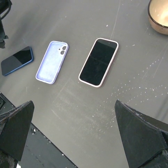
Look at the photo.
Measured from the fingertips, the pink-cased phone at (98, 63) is 28.7cm away.
